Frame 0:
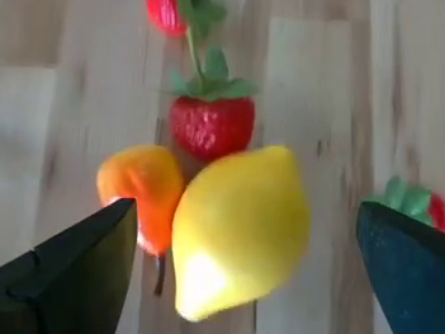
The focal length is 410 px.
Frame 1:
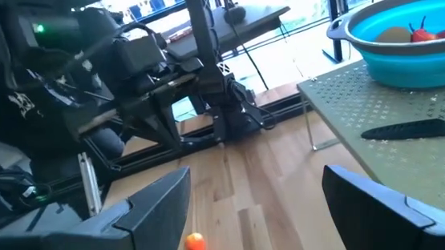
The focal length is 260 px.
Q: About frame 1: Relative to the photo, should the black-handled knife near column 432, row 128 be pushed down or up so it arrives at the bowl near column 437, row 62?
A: up
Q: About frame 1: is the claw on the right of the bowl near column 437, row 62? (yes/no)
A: No
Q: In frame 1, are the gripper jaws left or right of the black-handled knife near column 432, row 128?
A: left
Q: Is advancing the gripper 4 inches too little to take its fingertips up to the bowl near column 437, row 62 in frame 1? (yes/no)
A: Yes
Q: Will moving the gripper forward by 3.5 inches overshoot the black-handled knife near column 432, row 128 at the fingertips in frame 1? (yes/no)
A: No
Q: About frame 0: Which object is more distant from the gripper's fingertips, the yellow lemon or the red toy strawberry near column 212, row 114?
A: red toy strawberry
